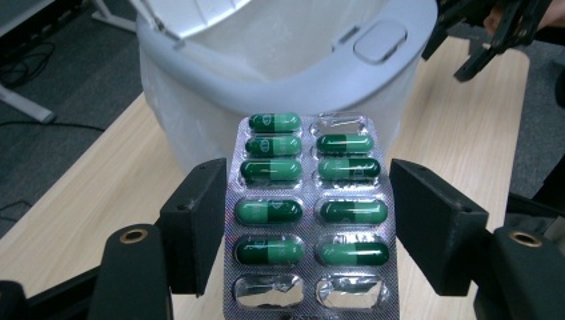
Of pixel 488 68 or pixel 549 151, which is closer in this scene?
pixel 488 68

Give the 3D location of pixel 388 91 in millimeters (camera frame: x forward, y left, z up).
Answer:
(177, -65, 42)

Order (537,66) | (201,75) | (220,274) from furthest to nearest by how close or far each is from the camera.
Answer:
(537,66), (220,274), (201,75)

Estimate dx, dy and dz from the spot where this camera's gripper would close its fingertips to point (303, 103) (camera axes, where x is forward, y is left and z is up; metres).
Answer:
(0.048, -0.002, 0.039)

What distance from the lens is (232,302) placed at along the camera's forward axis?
8.1cm

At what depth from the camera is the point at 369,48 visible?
6.83 inches

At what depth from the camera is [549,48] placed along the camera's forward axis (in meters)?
1.379

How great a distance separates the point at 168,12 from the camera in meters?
0.217

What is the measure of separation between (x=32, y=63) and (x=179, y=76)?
225.1 centimetres

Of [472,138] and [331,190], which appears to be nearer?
[331,190]

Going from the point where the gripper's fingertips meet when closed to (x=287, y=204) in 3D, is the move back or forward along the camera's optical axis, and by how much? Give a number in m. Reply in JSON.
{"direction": "back", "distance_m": 0.031}

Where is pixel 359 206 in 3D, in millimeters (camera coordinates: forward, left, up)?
(82, -22, -13)

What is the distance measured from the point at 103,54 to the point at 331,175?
2.108 m

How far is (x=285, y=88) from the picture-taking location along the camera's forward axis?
165 mm

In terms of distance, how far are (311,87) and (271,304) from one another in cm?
11.8

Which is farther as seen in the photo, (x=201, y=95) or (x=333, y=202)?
(x=201, y=95)

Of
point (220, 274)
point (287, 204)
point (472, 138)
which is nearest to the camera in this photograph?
point (287, 204)

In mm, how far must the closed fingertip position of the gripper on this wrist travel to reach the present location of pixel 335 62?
89

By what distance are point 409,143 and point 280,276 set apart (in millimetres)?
396

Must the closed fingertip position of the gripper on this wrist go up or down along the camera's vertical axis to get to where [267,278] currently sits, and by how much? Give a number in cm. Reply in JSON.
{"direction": "down", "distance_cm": 2.6}

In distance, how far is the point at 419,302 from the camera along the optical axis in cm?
32.0

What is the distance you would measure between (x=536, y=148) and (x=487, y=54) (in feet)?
3.679

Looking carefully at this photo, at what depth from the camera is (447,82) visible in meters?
0.477

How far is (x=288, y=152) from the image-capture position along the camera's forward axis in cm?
9.4

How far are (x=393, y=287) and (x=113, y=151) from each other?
0.503 m

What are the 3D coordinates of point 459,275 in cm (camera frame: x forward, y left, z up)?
(7.1, -4.4, -2.8)

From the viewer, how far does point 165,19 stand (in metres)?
0.218
